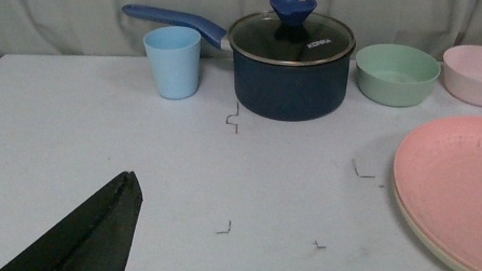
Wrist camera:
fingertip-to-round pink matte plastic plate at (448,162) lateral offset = 0.195 meters to the right.
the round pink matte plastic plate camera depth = 0.481 meters.
